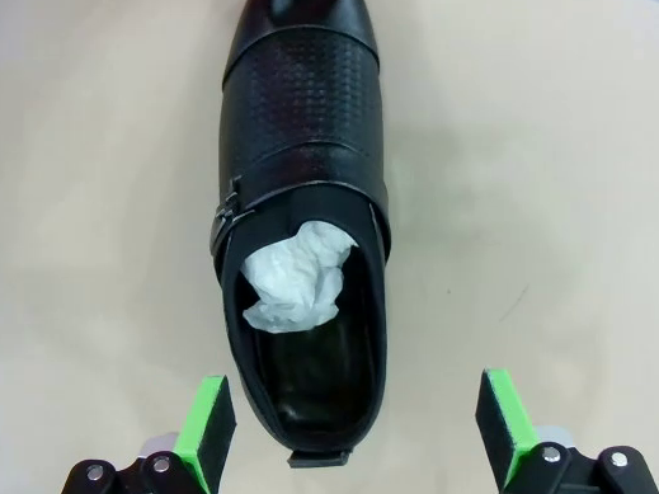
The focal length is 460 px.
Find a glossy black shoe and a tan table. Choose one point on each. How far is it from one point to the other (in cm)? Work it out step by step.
Glossy black shoe: at (304, 192), depth ~ 17.7 cm
Tan table: at (578, 192), depth ~ 27.1 cm
Difference across the image ~ 16.5 cm
Depth difference = 27.1 - 17.7 = 9.4 cm
Total distance = sqrt(difference across the image**2 + depth difference**2) = sqrt(16.5**2 + 9.4**2) = 19.0 cm
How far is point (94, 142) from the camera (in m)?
0.259
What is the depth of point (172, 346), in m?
0.273
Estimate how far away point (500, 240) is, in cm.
27.3
